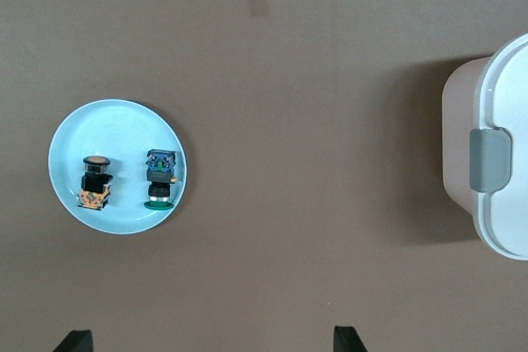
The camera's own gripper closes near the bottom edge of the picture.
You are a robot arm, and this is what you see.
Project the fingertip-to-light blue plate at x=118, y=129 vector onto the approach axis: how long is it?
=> 0.392 m
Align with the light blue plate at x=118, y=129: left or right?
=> left
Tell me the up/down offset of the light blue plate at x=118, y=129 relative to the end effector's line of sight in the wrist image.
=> up 0.099 m
